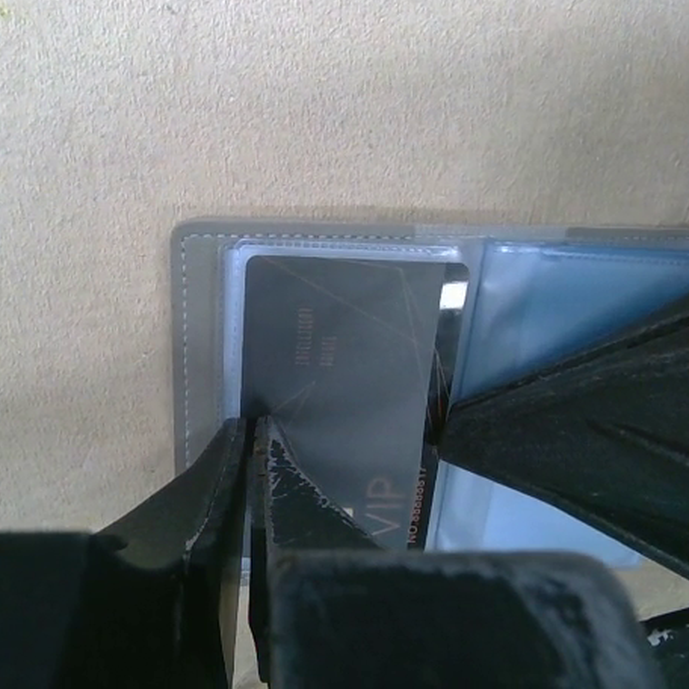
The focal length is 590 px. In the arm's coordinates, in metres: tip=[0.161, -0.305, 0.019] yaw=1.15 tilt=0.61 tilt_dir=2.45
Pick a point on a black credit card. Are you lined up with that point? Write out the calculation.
Black credit card: at (342, 363)
Going straight down, the gripper lands at: (245, 414)
Offset right in the image ≈ 0.023 m
Offset up in the image ≈ 0.017 m
Image right, in the arm's axes = (cos(yaw), sin(yaw)) = (cos(1.15), sin(1.15)) = (0.408, 0.913)
Image up, in the arm's axes = (-sin(yaw), cos(yaw)) = (-0.913, 0.408)
Move = offset right × image right + offset up × image up = 0.023 × (0.408, 0.913) + 0.017 × (-0.913, 0.408) = (-0.006, 0.028) m
Goal = tip + move = (0.161, -0.305) + (-0.006, 0.028) = (0.155, -0.277) m
Distance to move = √((-0.006)² + 0.028²) = 0.029 m
Lined up (within 0.02 m)? 0.029 ≥ 0.02, so no
